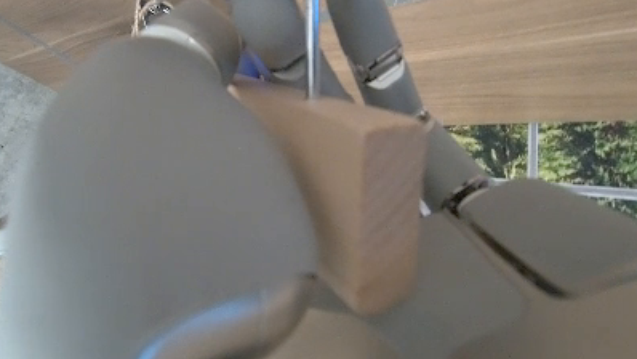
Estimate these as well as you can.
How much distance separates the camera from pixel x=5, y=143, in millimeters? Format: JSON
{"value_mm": 707}
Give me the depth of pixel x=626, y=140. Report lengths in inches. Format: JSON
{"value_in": 18.3}
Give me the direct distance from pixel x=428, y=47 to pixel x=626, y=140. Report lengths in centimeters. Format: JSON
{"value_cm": 26.8}
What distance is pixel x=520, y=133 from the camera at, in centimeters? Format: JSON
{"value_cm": 51.7}
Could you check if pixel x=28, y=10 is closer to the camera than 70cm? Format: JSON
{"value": true}
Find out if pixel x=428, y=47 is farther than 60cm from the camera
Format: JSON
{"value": false}
